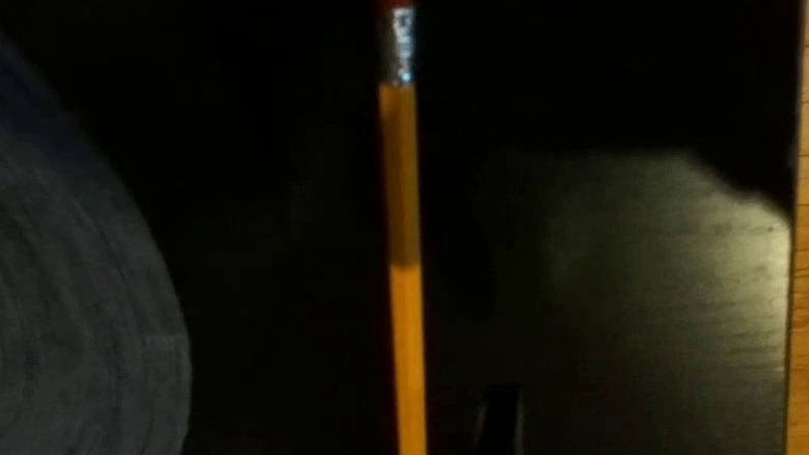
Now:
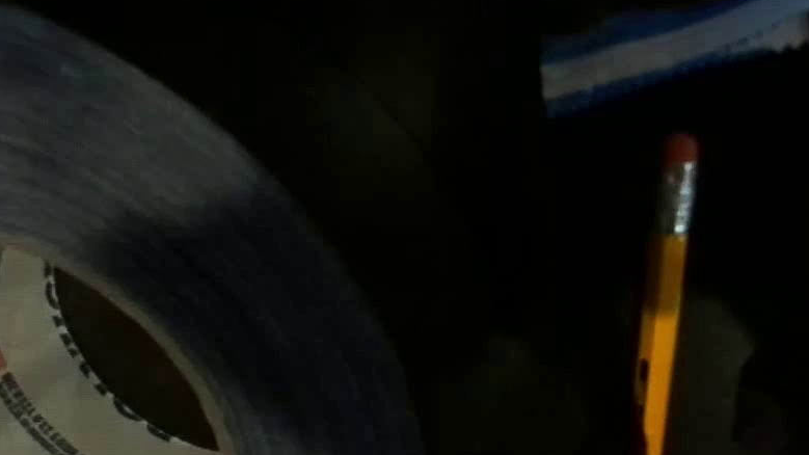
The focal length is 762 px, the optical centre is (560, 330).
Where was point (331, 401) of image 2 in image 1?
[68, 239]
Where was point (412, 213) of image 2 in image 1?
[167, 55]
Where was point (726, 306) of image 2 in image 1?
[494, 160]
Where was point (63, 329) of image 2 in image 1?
out of view
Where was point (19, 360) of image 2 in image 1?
out of view
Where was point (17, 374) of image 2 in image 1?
out of view
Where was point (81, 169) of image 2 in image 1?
out of view
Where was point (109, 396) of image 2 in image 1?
out of view
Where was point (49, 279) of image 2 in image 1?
out of view
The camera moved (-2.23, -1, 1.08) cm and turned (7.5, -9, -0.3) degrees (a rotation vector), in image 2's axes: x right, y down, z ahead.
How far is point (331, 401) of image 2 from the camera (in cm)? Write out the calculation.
Match in image 1: (68, 239)
Lens distortion: small
Without the rotation = (68, 239) rotated by (-7.5, 9, 0.3) degrees = (226, 341)
Shift in x = 226 − 331 = -105 px
Pixels from centre = 226 − 560 = -334 px
Depth = (focal length × move right − pixels from centre × move ahead) / shift = (762 × (-2.23) − (-334) × 1.08) / (-105) = (-1699.26 − (-360.72)) / (-105) = -1338.54 / (-105) = 12.7 cm
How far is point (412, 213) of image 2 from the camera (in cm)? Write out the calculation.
Match in image 1: (167, 55)
Lens distortion: small
Without the rotation = (167, 55) rotated by (-7.5, 9, 0.3) degrees = (320, 175)
Shift in x = 320 − 412 = -92 px
Pixels from centre = 320 − 560 = -240 px
Depth = (focal length × move right − pixels from centre × move ahead) / shift = (762 × (-2.23) − (-240) × 1.08) / (-92) = (-1699.26 − (-259.2)) / (-92) = -1440.06 / (-92) = 15.7 cm
